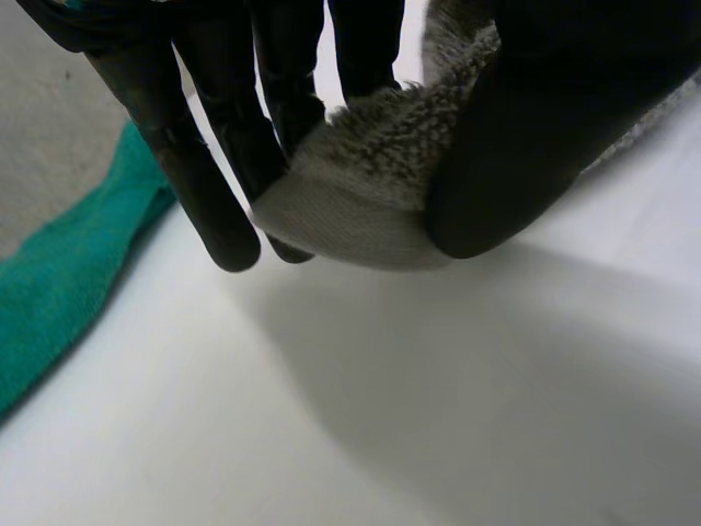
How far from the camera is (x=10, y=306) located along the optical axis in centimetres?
24.5

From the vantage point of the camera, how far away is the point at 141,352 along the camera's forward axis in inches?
8.28

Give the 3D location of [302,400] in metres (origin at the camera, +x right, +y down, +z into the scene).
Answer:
(-0.015, 0.042, 0.135)

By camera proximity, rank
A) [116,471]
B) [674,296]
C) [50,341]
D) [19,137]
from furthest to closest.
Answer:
[19,137]
[50,341]
[116,471]
[674,296]

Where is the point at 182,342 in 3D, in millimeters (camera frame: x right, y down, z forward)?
(-76, 34, 193)

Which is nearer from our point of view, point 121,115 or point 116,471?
point 116,471

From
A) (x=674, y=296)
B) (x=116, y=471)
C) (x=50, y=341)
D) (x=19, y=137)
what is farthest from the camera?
(x=19, y=137)

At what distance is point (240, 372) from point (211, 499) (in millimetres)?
43

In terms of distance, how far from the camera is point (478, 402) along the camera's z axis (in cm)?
10.9

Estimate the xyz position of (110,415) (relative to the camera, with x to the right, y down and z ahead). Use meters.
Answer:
(-0.110, 0.068, 0.194)

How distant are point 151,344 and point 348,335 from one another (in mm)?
119

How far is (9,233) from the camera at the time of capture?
0.473 metres

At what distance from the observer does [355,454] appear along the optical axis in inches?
4.59

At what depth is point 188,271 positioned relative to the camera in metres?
0.230

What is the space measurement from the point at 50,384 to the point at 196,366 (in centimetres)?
12.5

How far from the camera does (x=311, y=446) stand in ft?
0.410

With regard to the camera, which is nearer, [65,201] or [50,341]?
[50,341]

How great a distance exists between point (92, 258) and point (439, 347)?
0.233m

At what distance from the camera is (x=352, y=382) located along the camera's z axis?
12.9 centimetres

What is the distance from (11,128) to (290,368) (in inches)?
19.15

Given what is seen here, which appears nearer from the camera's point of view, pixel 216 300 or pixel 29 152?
pixel 216 300

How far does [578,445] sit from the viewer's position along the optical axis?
3.72 inches

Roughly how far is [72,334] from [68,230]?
0.235 feet
